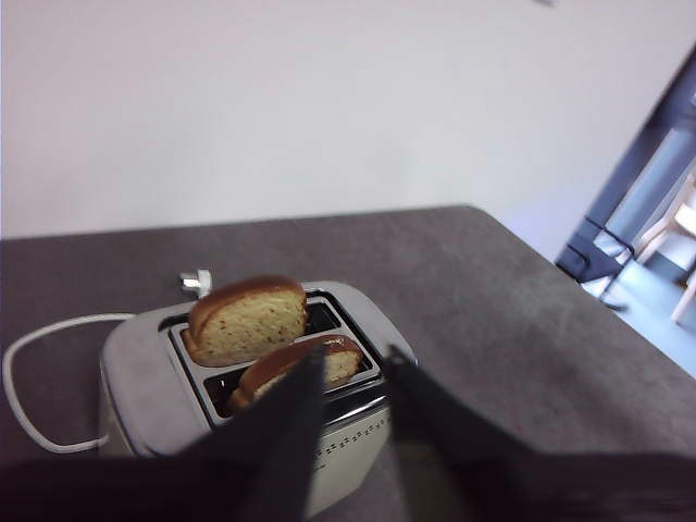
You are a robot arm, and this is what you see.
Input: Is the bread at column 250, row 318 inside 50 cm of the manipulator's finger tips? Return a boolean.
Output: True
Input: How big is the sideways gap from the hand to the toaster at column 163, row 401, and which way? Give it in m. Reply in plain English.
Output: The lateral offset of the toaster at column 163, row 401 from the gripper fingertips is 0.135 m to the left.
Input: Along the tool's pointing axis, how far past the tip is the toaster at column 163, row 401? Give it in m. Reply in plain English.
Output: Depth-wise, along the approach, the toaster at column 163, row 401 lies in front of the fingers by 0.177 m.
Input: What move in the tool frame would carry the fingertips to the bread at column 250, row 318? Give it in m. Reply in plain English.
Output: The TCP reaches the bread at column 250, row 318 after a tool-frame translation of 0.087 m to the left, 0.114 m down and 0.250 m forward.
